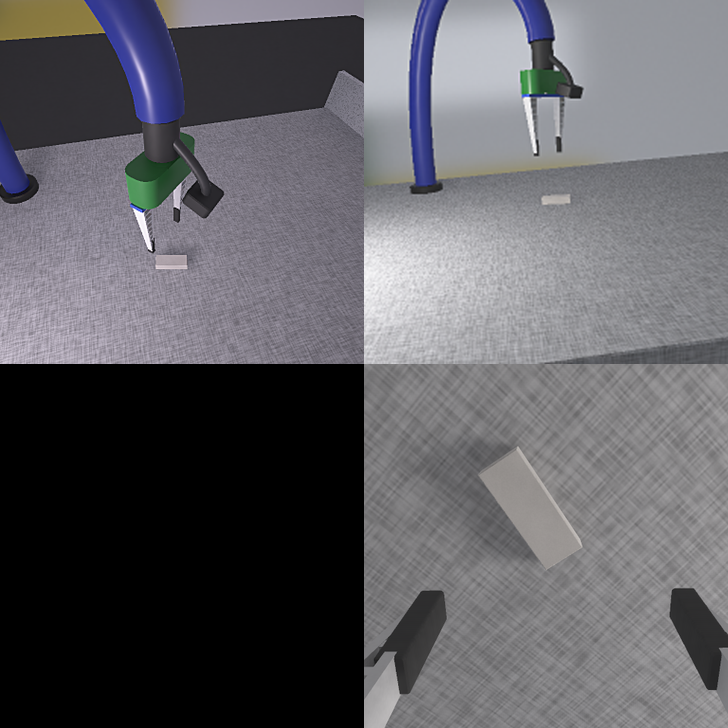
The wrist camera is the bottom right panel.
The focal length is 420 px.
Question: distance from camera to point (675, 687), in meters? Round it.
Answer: That's 0.28 m.

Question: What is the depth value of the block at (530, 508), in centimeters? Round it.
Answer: Somewhere near 22 cm.

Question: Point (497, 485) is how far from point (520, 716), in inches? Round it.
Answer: Close to 6 in.

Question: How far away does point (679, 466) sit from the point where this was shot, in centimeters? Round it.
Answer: 23 cm from the camera.

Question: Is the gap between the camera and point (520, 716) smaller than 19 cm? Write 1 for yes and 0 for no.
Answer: 0

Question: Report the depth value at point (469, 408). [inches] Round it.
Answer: Close to 9 in.

